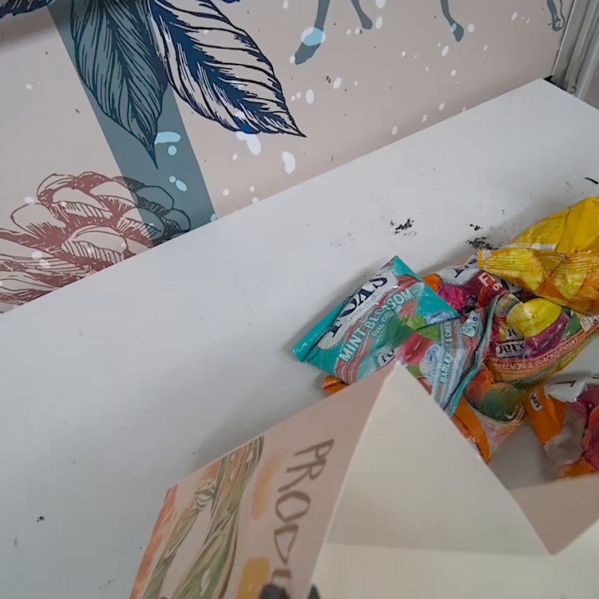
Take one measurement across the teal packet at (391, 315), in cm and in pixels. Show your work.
True size ~ 11.9 cm
Opposite edges: (328, 372), (428, 284)
Size in the image = sqrt((428 - 328)**2 + (372 - 284)**2) = 133 px
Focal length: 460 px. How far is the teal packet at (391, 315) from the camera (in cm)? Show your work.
Depth = focal length * true size / size in the image = 460 * 11.9 / 133 = 41.2 cm
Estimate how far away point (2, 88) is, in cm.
42.2
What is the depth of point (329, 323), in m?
0.43
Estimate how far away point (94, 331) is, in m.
0.51
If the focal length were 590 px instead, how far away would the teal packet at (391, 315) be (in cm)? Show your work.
Depth = focal length * true size / size in the image = 590 * 11.9 / 133 = 52.8 cm
